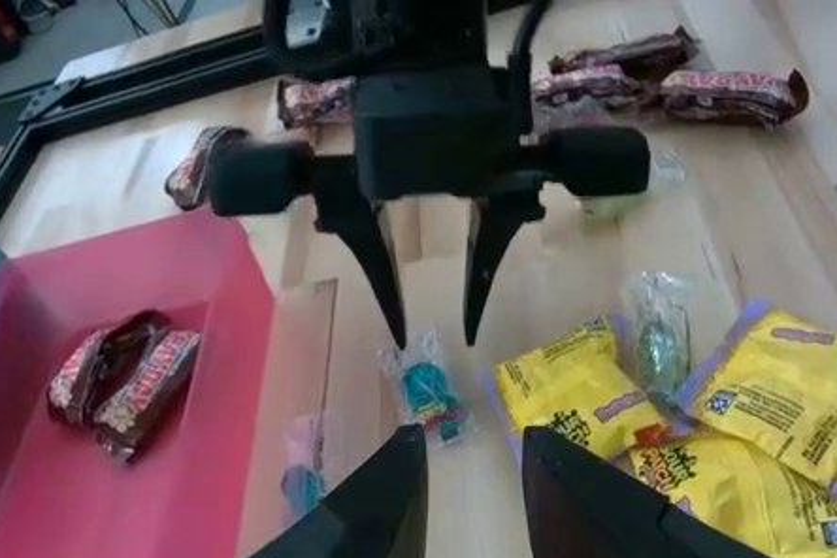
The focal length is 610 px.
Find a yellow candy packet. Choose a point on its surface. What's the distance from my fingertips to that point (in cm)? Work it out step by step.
Where the fingertips would meet: at (476, 452), depth ≈ 11.0 cm
Yellow candy packet: at (562, 389), depth ≈ 28.7 cm
Forward = object depth − fingertip depth = 28.7 − 11.0 = 17.7 cm
Right of the fingertips ≈ 5.7 cm
Down from the fingertips ≈ 0.1 cm
Total distance = √(forward² + right² + down²) = √(17.7² + 5.7² + 0.1²) = 18.6 cm
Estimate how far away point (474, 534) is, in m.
0.277
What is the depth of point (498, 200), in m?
0.267
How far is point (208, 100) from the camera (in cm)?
59.3
